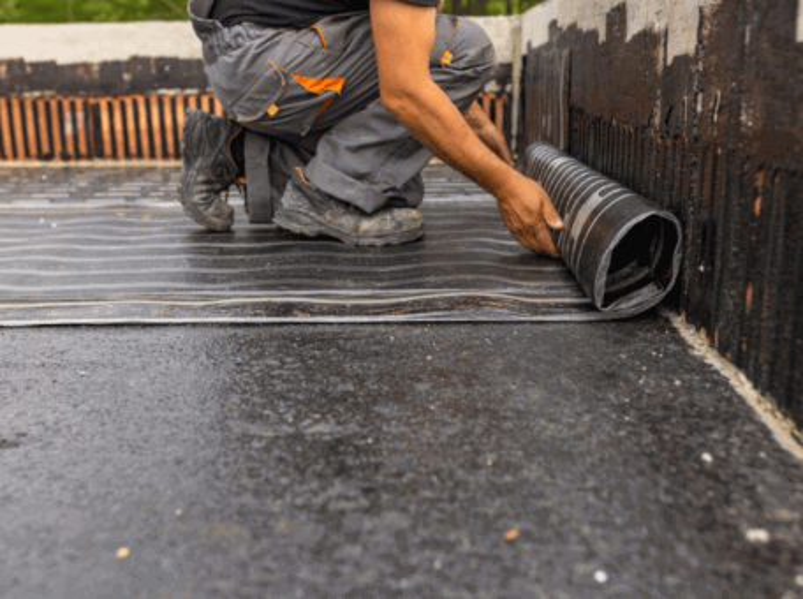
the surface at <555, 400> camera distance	1.8 m
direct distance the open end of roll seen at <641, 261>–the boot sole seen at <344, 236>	0.7 m
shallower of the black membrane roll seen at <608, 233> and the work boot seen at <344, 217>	the black membrane roll
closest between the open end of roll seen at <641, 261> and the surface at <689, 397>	the surface at <689, 397>
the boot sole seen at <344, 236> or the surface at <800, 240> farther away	the boot sole seen at <344, 236>
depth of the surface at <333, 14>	2.6 m
